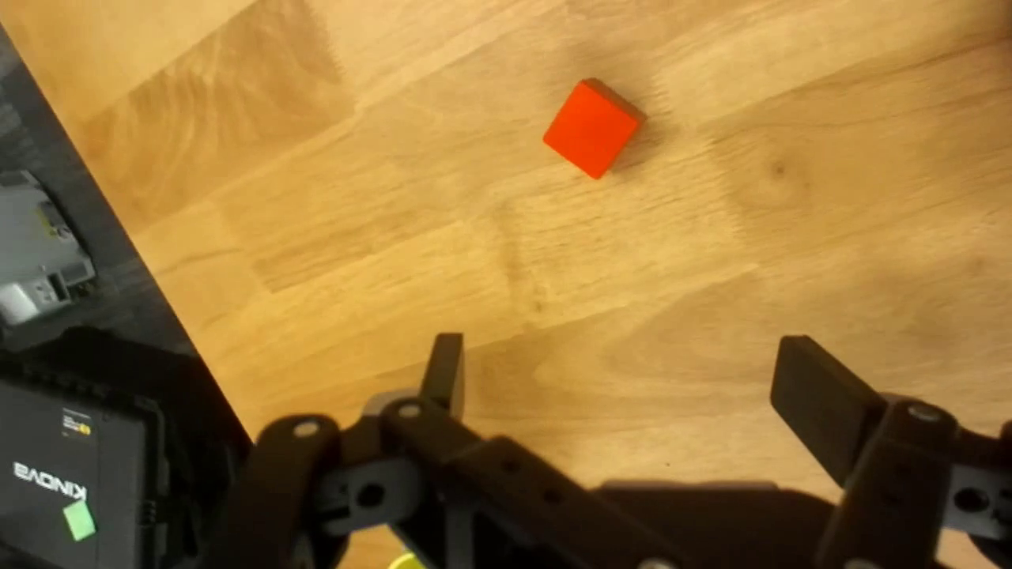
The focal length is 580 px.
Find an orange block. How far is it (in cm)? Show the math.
Position in the image: (595, 123)
Edges: (568, 159), (616, 94)
Size in pixels = √((616 - 568)² + (159 - 94)²) = 81 px
Real size ≈ 3.6 cm
Depth = focal length × real size / size in pixels = 580 × 3.6 / 81 = 25.8 cm
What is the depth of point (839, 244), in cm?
27.4
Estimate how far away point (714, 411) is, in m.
0.327
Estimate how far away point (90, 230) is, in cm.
150.3
